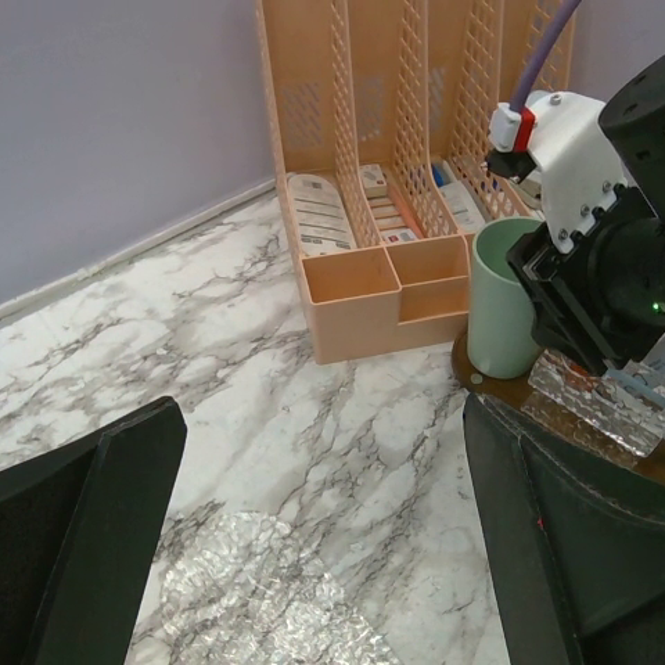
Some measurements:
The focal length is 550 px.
- approach-axis distance from fingertips to the mint green cup near column 502, row 349: 21 cm
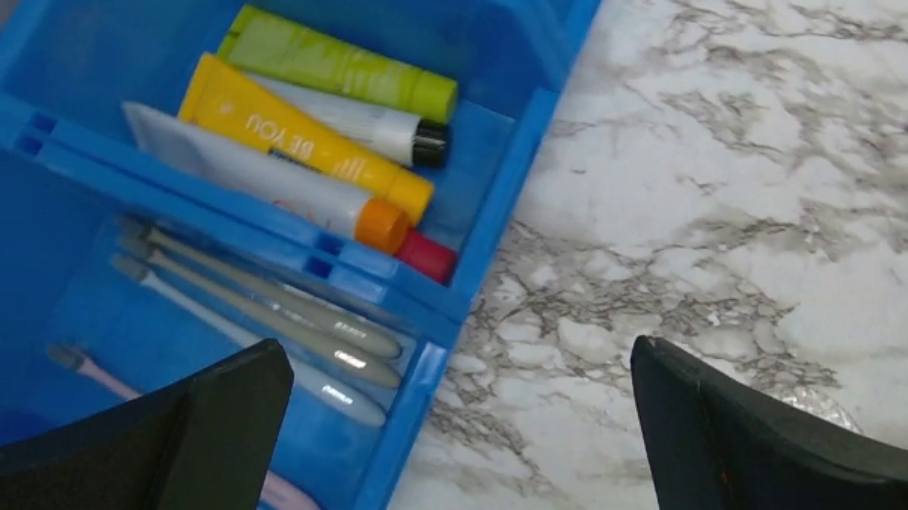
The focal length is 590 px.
- approach-axis distance from fingertips to the yellow tube near column 227, row 103: 20 cm
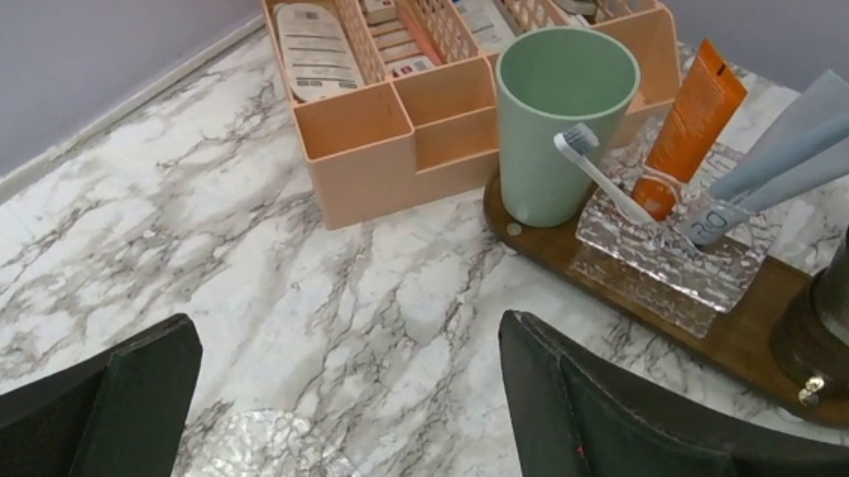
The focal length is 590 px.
- approach-axis distance from fingertips to the mint green cup near column 561, row 75: 27 cm
